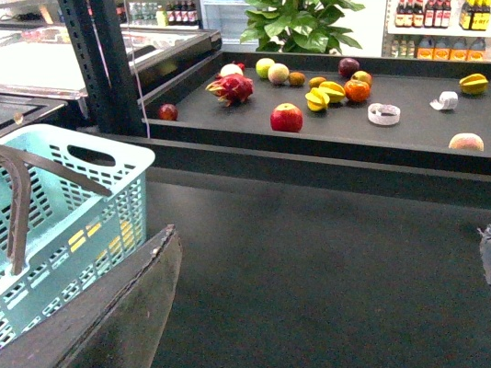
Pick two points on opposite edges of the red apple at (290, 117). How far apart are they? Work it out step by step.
Real size ≈ 9.2 cm
Edge pixels: (270, 117), (302, 117)
Size in the image = 302 − 270 = 32 px
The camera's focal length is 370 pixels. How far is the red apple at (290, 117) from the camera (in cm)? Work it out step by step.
Depth = focal length × real size ÷ size in the image = 370 × 9.2 ÷ 32 = 106.4 cm
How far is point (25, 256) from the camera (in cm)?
37.7
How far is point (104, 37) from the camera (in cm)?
88.8
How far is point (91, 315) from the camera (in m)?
0.066
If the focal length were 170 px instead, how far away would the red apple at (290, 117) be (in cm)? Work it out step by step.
Depth = focal length × real size ÷ size in the image = 170 × 9.2 ÷ 32 = 48.9 cm
